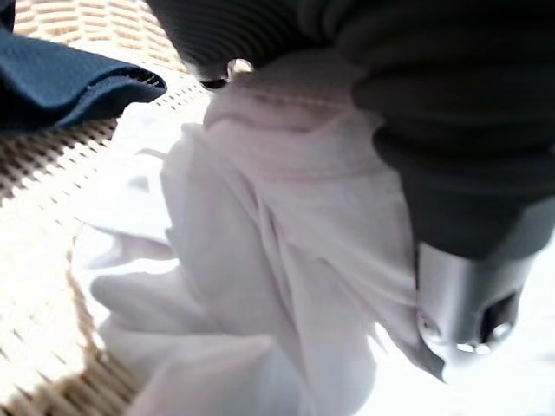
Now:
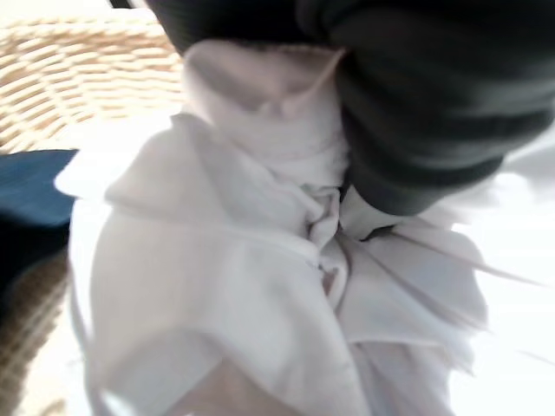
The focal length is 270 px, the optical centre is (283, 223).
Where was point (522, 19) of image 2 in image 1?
on the gripper
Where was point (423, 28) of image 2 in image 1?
on the gripper
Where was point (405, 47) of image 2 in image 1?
on the gripper
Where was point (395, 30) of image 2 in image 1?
on the gripper
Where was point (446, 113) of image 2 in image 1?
on the gripper
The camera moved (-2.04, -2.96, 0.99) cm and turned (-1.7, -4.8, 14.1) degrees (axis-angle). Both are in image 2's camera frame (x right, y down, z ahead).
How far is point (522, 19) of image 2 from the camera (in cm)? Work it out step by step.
Match in image 1: it moves with the camera, so can't triangulate
Depth ~ 4.1 cm
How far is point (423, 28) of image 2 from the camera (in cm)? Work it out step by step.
Match in image 1: it moves with the camera, so can't triangulate
Depth ~ 4.6 cm
